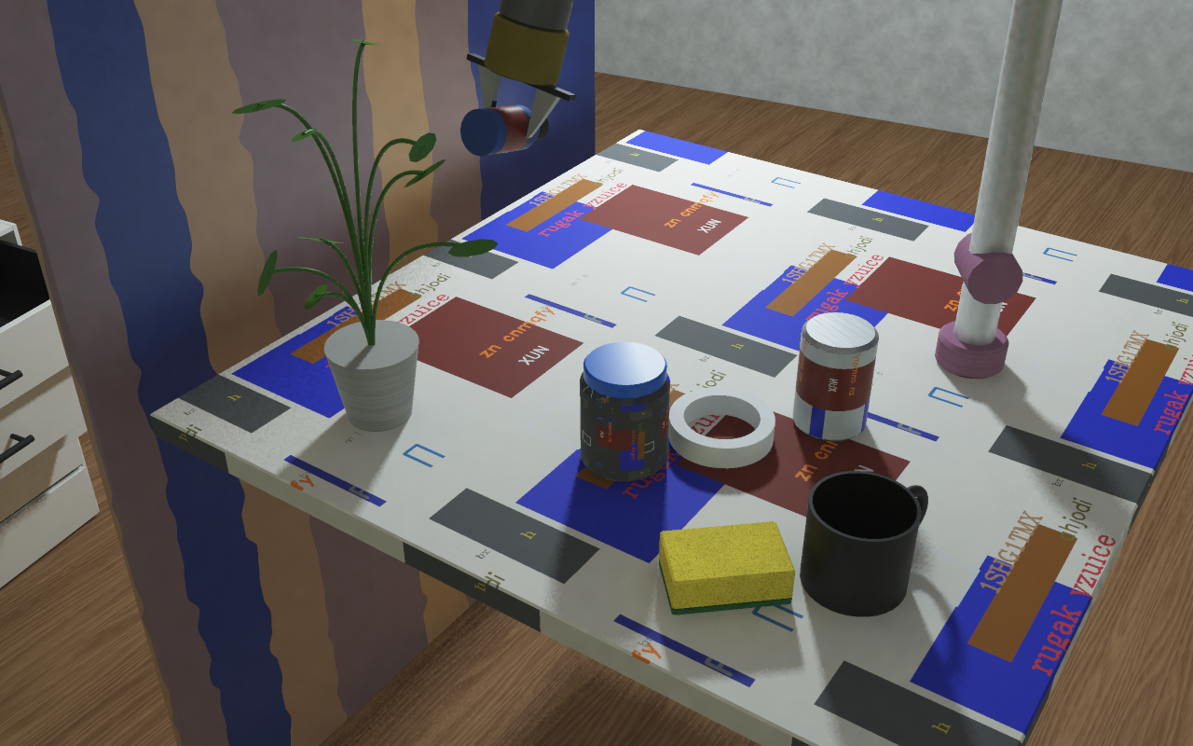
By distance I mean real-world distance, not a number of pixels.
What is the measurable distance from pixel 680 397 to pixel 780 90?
10.057 feet

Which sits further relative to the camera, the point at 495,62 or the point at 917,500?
the point at 495,62

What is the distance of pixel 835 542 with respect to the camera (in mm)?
975

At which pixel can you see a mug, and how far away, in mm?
(856,561), 975 mm

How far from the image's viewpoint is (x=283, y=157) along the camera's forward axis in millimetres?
1420

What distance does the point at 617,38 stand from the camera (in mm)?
4268

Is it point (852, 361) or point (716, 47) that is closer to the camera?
point (852, 361)

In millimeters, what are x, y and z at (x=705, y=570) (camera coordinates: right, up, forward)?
(89, -162, 1000)

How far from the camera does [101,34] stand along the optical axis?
1.174 metres

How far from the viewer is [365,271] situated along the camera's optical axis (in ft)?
3.784

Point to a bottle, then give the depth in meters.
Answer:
[499,130], 1.143 meters

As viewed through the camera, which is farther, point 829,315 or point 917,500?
point 829,315

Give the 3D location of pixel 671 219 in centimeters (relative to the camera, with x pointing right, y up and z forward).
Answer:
(10.1, 20.6, 162.9)

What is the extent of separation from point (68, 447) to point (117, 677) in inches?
18.07

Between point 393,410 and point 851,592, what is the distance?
0.488m

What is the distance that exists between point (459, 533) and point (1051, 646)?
509 mm

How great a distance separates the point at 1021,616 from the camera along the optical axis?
1007 millimetres

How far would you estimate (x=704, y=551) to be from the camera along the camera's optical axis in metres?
1.019

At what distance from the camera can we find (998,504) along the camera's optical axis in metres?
1.128
